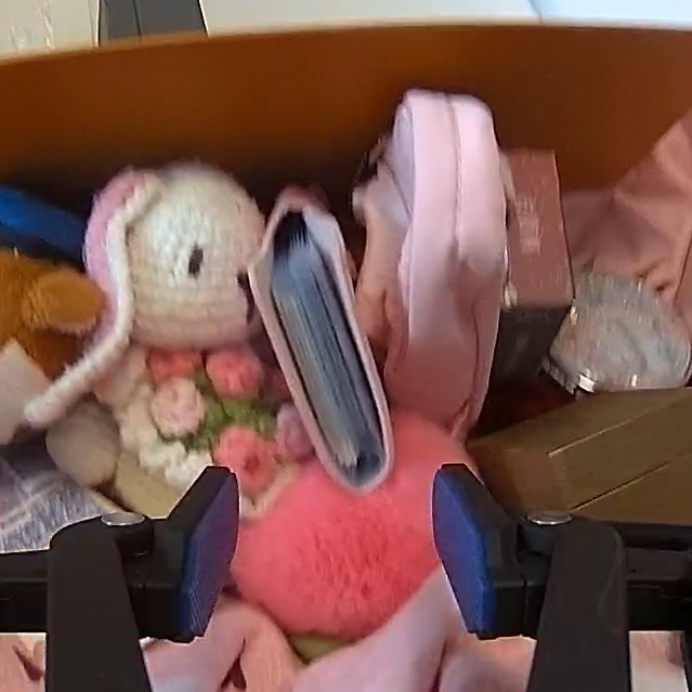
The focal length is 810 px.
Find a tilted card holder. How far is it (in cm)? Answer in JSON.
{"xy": [323, 351], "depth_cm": 21.0}
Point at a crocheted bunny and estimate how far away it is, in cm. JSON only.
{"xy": [187, 264], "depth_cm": 22.5}
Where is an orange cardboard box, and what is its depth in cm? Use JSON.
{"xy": [296, 102], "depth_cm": 24.3}
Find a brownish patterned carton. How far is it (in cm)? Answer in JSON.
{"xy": [534, 243], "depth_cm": 25.0}
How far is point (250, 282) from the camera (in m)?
0.215
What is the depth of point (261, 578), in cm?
21.4
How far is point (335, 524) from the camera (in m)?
0.215
